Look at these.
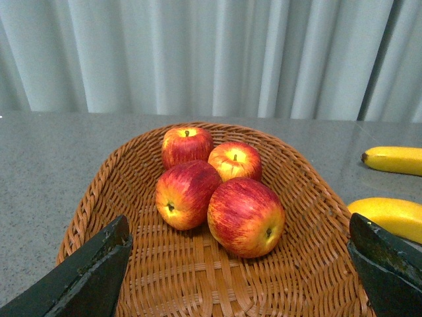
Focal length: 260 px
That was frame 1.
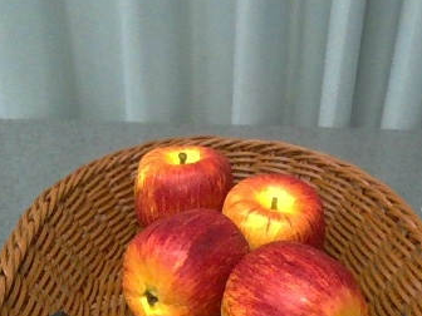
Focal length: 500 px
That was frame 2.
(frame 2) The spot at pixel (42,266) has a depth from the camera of 283 millimetres.
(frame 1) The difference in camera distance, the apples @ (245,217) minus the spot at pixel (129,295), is 152 millimetres.
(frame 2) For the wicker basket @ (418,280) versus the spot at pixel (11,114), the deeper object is the spot at pixel (11,114).
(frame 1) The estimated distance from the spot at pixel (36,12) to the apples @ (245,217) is 618 millimetres.
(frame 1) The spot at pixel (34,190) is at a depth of 360 millimetres.
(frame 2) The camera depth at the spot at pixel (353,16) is 587 millimetres.
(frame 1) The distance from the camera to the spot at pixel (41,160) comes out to 432 millimetres.
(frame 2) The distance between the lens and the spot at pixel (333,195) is 360 millimetres.
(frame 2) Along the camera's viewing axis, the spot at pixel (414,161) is 546 millimetres out.
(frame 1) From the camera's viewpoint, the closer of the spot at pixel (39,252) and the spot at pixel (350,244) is the spot at pixel (350,244).
